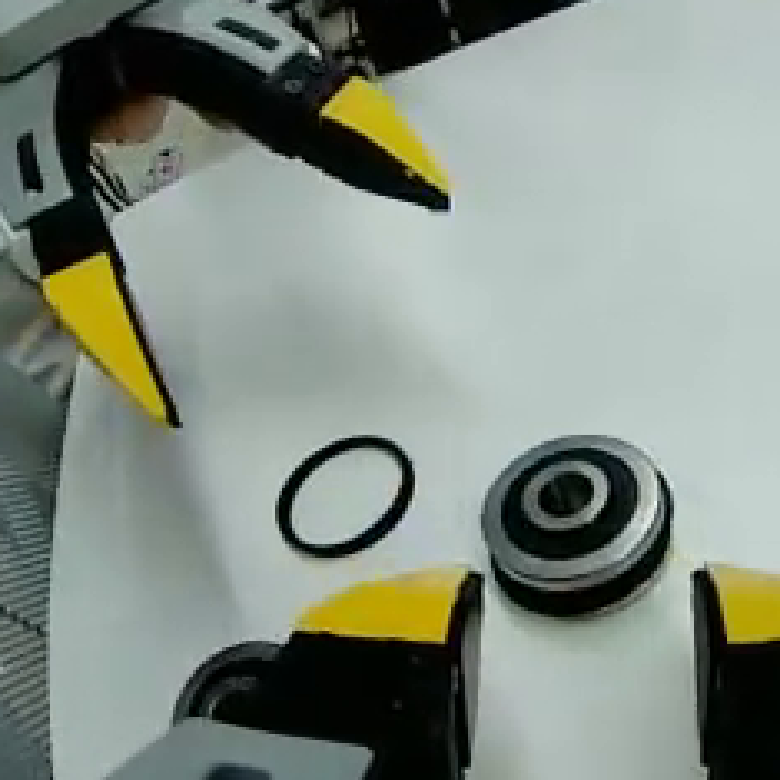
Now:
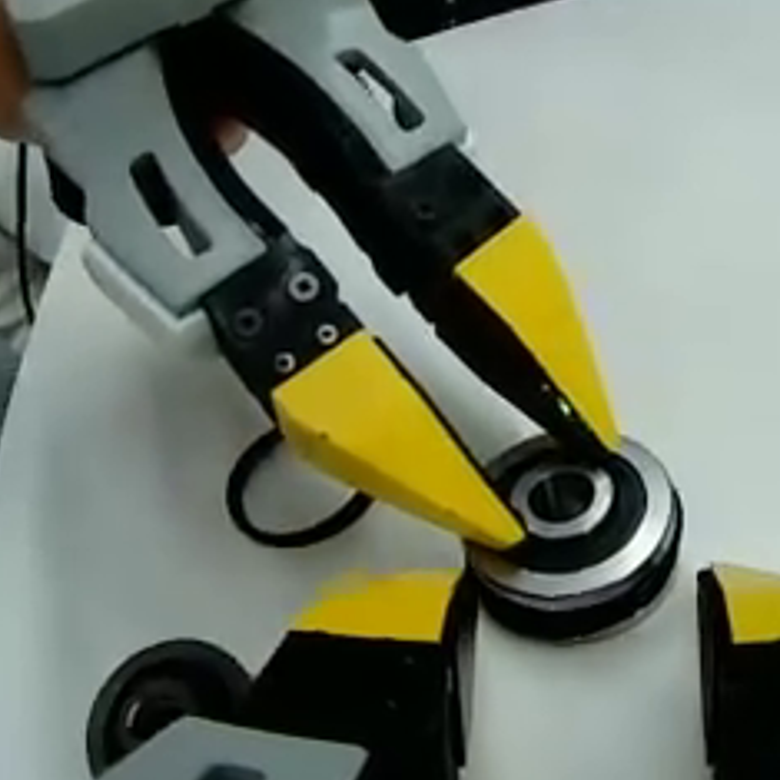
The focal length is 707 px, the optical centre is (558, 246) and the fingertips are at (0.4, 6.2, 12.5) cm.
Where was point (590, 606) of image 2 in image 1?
[591, 587]
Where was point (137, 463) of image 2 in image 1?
[197, 487]
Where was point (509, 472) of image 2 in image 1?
[523, 475]
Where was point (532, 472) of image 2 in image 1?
[542, 474]
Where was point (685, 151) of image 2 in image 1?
[672, 161]
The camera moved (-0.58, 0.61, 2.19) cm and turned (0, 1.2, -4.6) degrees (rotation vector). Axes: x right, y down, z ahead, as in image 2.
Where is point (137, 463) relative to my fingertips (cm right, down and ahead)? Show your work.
In image 1: (197, 487)
Lens distortion: too large to triangulate
Depth ≈ 18.1 cm
Right of the camera ≈ -12.9 cm
Down from the camera ≈ 6.6 cm
From the fingertips = (right, down, depth) - fingertips = (-12.9, 6.6, 18.1) - (0.4, 6.2, 12.5) = (-13.3, 0.4, 5.6) cm
Between the fingers? no
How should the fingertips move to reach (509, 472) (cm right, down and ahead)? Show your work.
In image 1: (523, 475)
Lens distortion: small
Without the rotation = (523, 475) rotated by (0, -1.2, 4.6) degrees = (490, 471)
Parallax in x = 490 - 509 = -19 px
Pixels from centre = 490 - 558 = -68 px
Depth = (focal length × move right - pixels from centre × move ahead) / parallax = (707 × (-0.58) - (-68) × 2.19) / (-19) = (-410.06 - (-148.92)) / (-19) = -261.14 / (-19) = 13.7 cm
Right of the camera ≈ -1.0 cm
Down from the camera ≈ 4.6 cm
From the fingertips = (right, down, depth) - fingertips = (-1.0, 4.6, 13.7) - (0.4, 6.2, 12.5) = (-1.4, -1.6, 1.2) cm
Between the fingers? maybe
